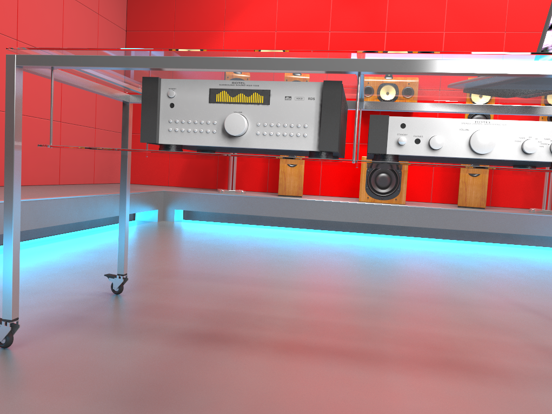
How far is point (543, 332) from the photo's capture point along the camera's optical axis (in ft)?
4.87

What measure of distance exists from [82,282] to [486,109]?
1.49m

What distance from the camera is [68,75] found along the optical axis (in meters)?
1.25

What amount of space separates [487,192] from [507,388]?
136 inches

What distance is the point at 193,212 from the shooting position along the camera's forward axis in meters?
4.09

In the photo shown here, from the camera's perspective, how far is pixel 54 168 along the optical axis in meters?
3.77

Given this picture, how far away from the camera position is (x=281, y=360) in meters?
1.15

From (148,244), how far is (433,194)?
267 cm

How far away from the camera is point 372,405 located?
95 centimetres

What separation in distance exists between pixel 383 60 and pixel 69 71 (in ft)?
2.75

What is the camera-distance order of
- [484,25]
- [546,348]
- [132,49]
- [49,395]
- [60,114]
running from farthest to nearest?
[484,25], [60,114], [546,348], [132,49], [49,395]

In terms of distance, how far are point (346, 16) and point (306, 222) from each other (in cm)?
193

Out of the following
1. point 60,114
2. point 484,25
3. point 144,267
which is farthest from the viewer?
point 484,25

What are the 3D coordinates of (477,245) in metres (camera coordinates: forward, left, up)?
(3.49, -1.46, -0.28)

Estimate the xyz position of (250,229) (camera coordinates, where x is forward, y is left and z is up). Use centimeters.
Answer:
(368, 19, -17)

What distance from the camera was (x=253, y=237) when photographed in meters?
3.24

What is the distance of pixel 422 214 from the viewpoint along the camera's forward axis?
140 inches

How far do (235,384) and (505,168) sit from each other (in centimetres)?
69

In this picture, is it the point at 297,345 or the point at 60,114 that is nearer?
the point at 297,345

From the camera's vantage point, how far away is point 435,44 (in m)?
4.21

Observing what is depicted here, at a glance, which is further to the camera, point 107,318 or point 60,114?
point 60,114

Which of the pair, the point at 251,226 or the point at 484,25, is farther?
the point at 484,25

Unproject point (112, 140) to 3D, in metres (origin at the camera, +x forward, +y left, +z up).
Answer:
(4.60, 1.57, 0.63)
